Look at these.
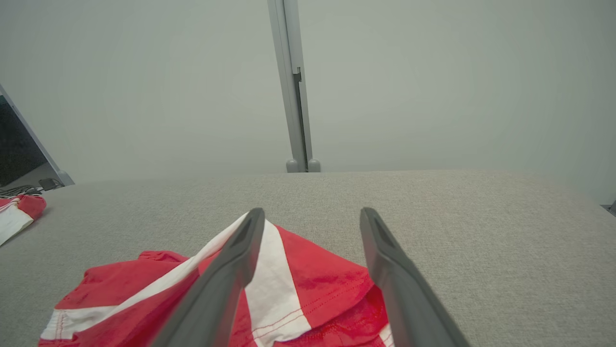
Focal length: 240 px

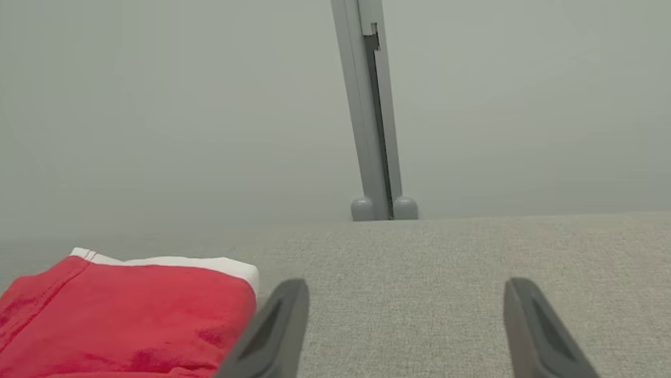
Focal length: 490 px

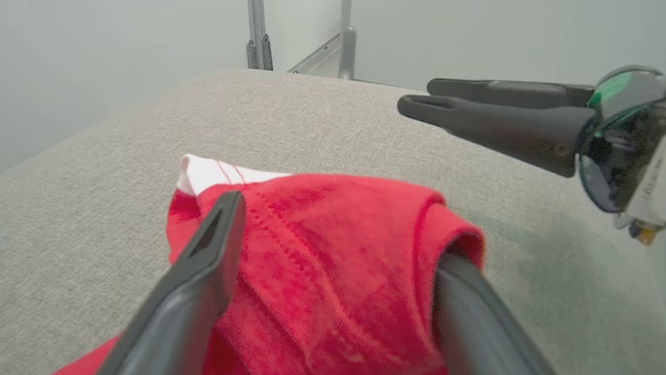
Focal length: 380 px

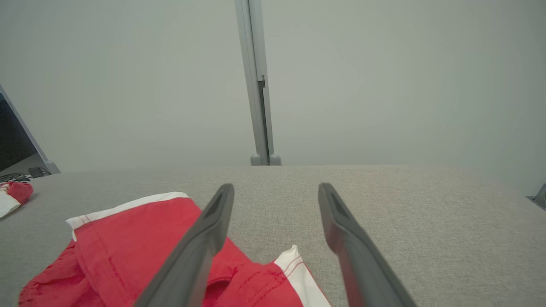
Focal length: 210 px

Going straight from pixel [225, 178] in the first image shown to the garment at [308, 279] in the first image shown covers 12.7 inches.
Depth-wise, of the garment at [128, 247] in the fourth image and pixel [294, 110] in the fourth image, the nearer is the garment at [128, 247] in the fourth image.
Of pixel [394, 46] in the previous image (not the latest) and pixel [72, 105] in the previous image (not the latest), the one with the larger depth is pixel [394, 46] in the previous image (not the latest).
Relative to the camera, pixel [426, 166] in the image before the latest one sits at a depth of 13.3 inches.
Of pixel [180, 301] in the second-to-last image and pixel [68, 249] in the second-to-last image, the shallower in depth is pixel [180, 301] in the second-to-last image.
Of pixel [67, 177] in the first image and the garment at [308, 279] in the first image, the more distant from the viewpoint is pixel [67, 177] in the first image.
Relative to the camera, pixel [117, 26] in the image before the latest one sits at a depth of 27.3 inches.
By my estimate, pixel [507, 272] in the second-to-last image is 9.5 inches from the camera.
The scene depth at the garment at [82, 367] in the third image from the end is 10.6 inches.
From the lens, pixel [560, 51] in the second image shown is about 25.2 inches away.
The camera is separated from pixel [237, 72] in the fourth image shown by 25.1 inches.
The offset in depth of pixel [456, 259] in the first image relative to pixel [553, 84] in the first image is -11.6 inches.
